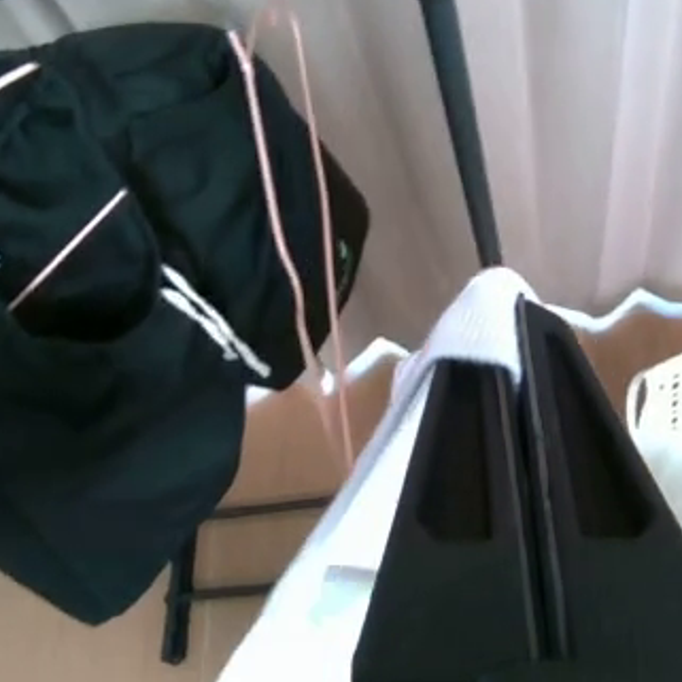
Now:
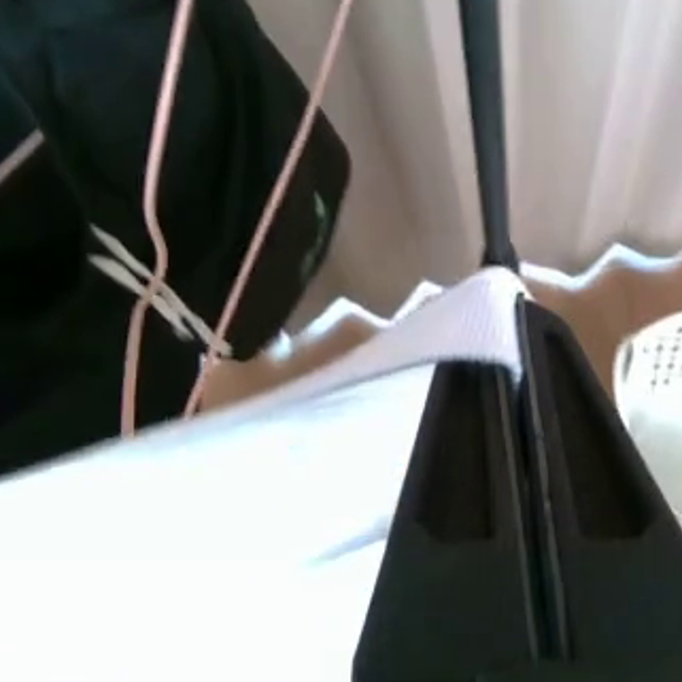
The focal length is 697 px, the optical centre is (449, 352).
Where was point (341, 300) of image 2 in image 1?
[378, 340]
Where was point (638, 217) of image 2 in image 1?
[656, 264]
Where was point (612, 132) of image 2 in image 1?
[622, 185]
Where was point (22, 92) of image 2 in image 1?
[112, 162]
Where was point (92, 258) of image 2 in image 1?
[161, 290]
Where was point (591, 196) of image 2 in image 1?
[608, 244]
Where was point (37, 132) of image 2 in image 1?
[122, 192]
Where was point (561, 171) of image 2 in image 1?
[578, 221]
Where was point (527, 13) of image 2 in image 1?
[536, 83]
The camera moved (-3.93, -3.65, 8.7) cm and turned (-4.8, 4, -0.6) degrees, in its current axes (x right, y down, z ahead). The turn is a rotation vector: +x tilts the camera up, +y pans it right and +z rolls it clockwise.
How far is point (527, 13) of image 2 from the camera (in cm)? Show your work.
Same point in image 1: (536, 83)
Lens distortion: small
With the camera's turn undone = (536, 83) rotated by (4.8, -4, 0.6) degrees = (492, 16)
Parallax in x = 492 − 527 = -35 px
Pixels from centre = 492 − 449 = 43 px
Depth = (focal length × move right − pixels from centre × move ahead) ÷ parallax = (697 × (-3.93) − 43 × 8.7) ÷ (-35) = (-2739.21 − 374.1) ÷ (-35) = -3113.31 ÷ (-35) = 89.0 cm
